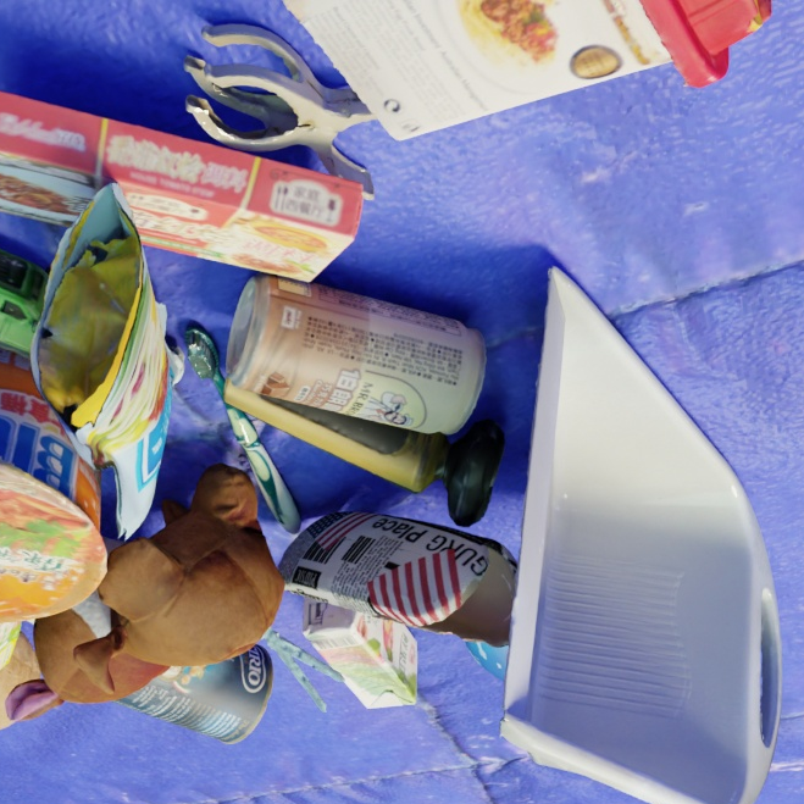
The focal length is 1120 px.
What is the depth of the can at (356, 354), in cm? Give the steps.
Edges: (230, 327), (482, 386)
Actual size ≈ 12.6 cm
Apparent size = √((482 - 230)² + (386 - 327)²) = 259 px
Distance = focal length × actual size / apparent size = 1120 × 12.6 / 259 = 54.5 cm
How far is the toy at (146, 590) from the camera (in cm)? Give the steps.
Edges: (12, 719), (255, 492)
Actual size ≈ 20.0 cm
Apparent size = √((255 - 12)² + (719 - 492)²) = 333 px
Distance = focal length × actual size / apparent size = 1120 × 20.0 / 333 = 67.3 cm
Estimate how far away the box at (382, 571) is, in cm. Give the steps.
Edges: (290, 544), (513, 597)
Actual size ≈ 13.1 cm
Apparent size = √((513 - 290)² + (597 - 544)²) = 229 px
Distance = focal length × actual size / apparent size = 1120 × 13.1 / 229 = 64.1 cm
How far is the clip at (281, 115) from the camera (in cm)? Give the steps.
Edges: (202, 30), (373, 197)
Actual size ≈ 9.6 cm
Apparent size = √((373 - 202)² + (197 - 30)²) = 239 px
Distance = focal length × actual size / apparent size = 1120 × 9.6 / 239 = 45.0 cm
